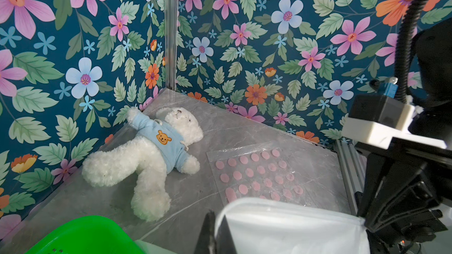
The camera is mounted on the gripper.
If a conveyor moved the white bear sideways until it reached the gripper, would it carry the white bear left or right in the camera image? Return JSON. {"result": "right"}
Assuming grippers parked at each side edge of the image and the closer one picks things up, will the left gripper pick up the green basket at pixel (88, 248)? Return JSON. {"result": "yes"}
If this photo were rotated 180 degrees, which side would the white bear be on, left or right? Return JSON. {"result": "right"}
